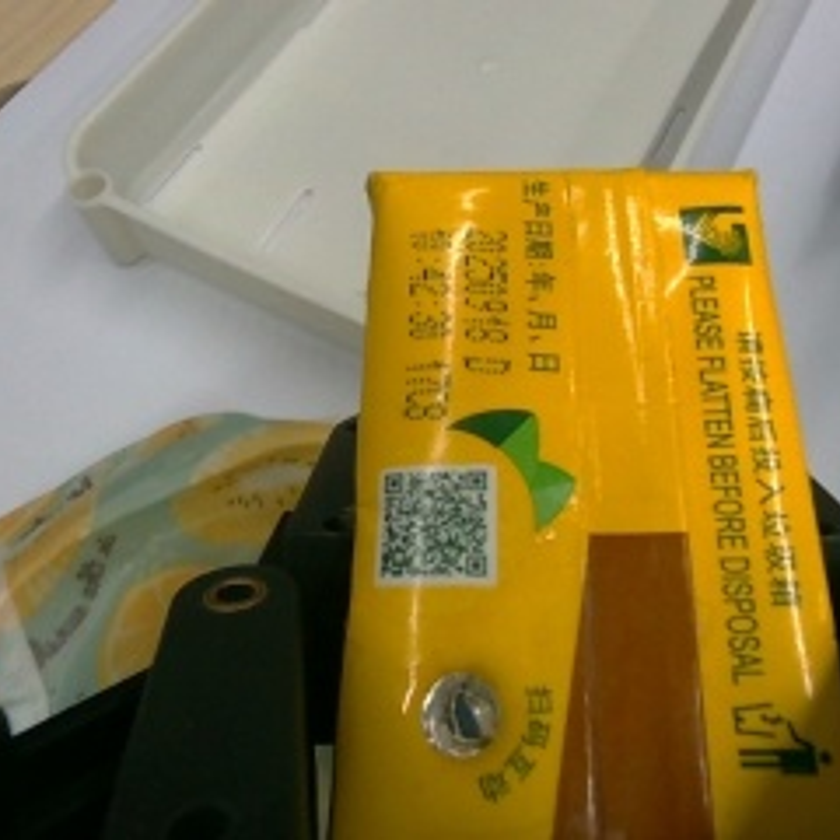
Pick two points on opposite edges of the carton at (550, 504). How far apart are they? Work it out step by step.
True span ≈ 4.6 cm
Edges: (358, 504), (813, 504)
Span in pixels = 813 − 358 = 455 px
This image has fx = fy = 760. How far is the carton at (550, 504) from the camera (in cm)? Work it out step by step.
Distance = focal length × true span ÷ span in pixels = 760 × 4.6 ÷ 455 = 7.7 cm
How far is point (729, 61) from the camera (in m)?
0.29
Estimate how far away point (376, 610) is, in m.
0.07
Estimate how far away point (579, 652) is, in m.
0.07
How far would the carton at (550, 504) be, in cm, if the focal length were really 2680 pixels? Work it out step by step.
Distance = focal length × true span ÷ span in pixels = 2680 × 4.6 ÷ 455 = 27.1 cm
